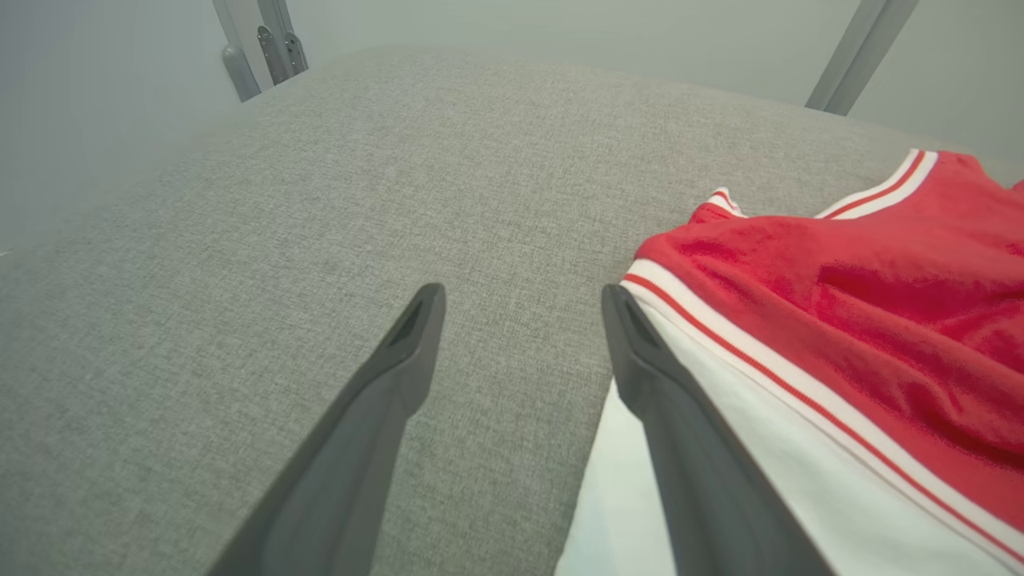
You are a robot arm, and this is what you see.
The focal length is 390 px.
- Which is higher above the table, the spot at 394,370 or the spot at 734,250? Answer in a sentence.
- It's the spot at 394,370.
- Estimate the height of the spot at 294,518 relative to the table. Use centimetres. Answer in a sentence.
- Its height is 7 cm.
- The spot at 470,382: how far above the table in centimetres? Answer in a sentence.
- Its height is 0 cm.
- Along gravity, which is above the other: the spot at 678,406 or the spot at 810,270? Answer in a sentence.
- It's the spot at 678,406.
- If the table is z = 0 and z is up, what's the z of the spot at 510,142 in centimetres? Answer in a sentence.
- Its height is 0 cm.
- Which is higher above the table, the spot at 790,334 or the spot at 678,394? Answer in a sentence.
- The spot at 678,394 is higher.
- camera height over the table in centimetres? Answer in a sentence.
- The camera is at 14 cm.
